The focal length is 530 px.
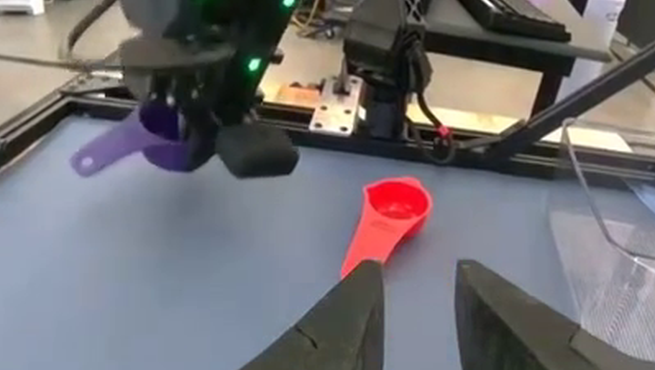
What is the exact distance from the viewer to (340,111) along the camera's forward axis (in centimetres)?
65.0

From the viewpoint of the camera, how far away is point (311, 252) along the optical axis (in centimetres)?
46.0

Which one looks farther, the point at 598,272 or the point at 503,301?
the point at 598,272

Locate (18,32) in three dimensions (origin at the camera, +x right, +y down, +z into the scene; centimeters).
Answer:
(-195.2, -97.1, 354.6)

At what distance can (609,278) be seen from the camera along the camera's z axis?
353mm

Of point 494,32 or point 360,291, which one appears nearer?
point 360,291

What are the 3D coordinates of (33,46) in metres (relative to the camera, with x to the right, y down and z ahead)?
(-1.761, -0.831, 3.355)

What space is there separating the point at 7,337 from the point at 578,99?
55.3 cm

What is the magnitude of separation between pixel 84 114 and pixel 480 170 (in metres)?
0.464

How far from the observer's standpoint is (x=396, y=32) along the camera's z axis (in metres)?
0.545

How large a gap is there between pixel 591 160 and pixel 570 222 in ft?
0.512

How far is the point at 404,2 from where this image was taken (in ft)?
1.798

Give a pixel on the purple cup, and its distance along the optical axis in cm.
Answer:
[163, 148], 47.9 cm

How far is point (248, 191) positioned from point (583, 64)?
726 mm

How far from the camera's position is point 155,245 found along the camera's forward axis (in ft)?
1.478

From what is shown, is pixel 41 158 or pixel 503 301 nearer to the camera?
pixel 503 301

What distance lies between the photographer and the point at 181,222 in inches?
18.90

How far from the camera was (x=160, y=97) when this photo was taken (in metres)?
0.400
